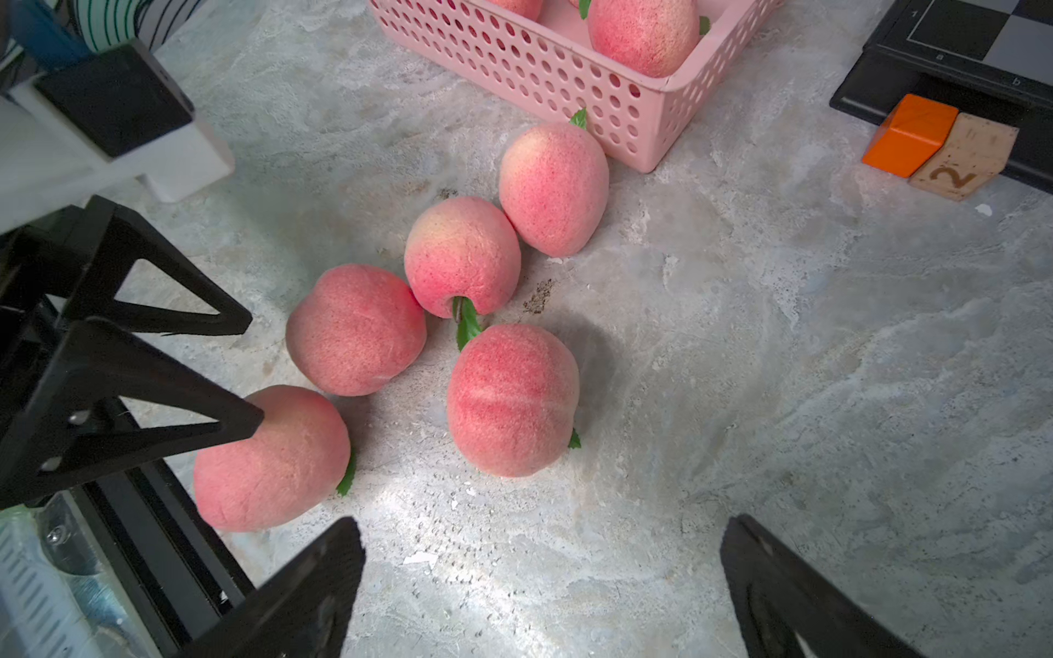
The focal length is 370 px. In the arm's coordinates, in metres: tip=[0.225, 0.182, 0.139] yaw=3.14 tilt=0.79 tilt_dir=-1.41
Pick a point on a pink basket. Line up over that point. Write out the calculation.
Pink basket: pixel (535, 62)
Where the gripper would land: (572, 488)
Gap right in the picture ≈ -0.015 m
Gap up in the picture ≈ 0.263 m
Picture right, in the arm's axes = (cos(yaw), sin(yaw)) = (cos(3.14), sin(3.14)) = (-1.000, 0.002)
Picture up, in the arm's axes = (-sin(yaw), cos(yaw)) = (-0.002, -1.000)
Move = gap right · picture right + gap up · picture up = -0.015 · (-1.000, 0.002) + 0.263 · (-0.002, -1.000) = (0.014, -0.263) m
Target = tip + move = (0.225, 0.182) + (0.014, -0.263) = (0.239, -0.081) m
Length of the move = √(0.014² + (-0.263)²) = 0.263 m
Already lined up (within 0.02 m)? 0.263 ≥ 0.02, so no
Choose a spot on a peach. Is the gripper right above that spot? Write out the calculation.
Peach: pixel (513, 382)
Where the gripper would land: (572, 488)
Gap right in the picture ≈ -0.023 m
Gap up in the picture ≈ 0.051 m
Picture right, in the arm's axes = (cos(yaw), sin(yaw)) = (cos(3.14), sin(3.14)) = (-1.000, 0.002)
Picture up, in the arm's axes = (-sin(yaw), cos(yaw)) = (-0.002, -1.000)
Move = gap right · picture right + gap up · picture up = -0.023 · (-1.000, 0.002) + 0.051 · (-0.002, -1.000) = (0.023, -0.051) m
Target = tip + move = (0.225, 0.182) + (0.023, -0.051) = (0.248, 0.131) m
Length of the move = √(0.023² + (-0.051)²) = 0.056 m
Lined up (within 0.02 m)? 0.056 ≥ 0.02, so no
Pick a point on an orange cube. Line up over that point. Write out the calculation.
Orange cube: pixel (908, 140)
Where the gripper would land: (572, 488)
Gap right in the picture ≈ 0.213 m
Gap up in the picture ≈ 0.191 m
Picture right, in the arm's axes = (cos(yaw), sin(yaw)) = (cos(3.14), sin(3.14)) = (-1.000, 0.002)
Picture up, in the arm's axes = (-sin(yaw), cos(yaw)) = (-0.002, -1.000)
Move = gap right · picture right + gap up · picture up = 0.213 · (-1.000, 0.002) + 0.191 · (-0.002, -1.000) = (-0.213, -0.191) m
Target = tip + move = (0.225, 0.182) + (-0.213, -0.191) = (0.012, -0.009) m
Length of the move = √((-0.213)² + (-0.191)²) = 0.286 m
Already lined up (within 0.02 m)? 0.286 ≥ 0.02, so no
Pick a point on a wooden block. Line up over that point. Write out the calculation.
Wooden block: pixel (971, 158)
Where the gripper would land: (572, 488)
Gap right in the picture ≈ 0.238 m
Gap up in the picture ≈ 0.172 m
Picture right, in the arm's axes = (cos(yaw), sin(yaw)) = (cos(3.14), sin(3.14)) = (-1.000, 0.002)
Picture up, in the arm's axes = (-sin(yaw), cos(yaw)) = (-0.002, -1.000)
Move = gap right · picture right + gap up · picture up = 0.238 · (-1.000, 0.002) + 0.172 · (-0.002, -1.000) = (-0.238, -0.172) m
Target = tip + move = (0.225, 0.182) + (-0.238, -0.172) = (-0.013, 0.010) m
Length of the move = √((-0.238)² + (-0.172)²) = 0.294 m
Already lined up (within 0.02 m)? 0.294 ≥ 0.02, so no
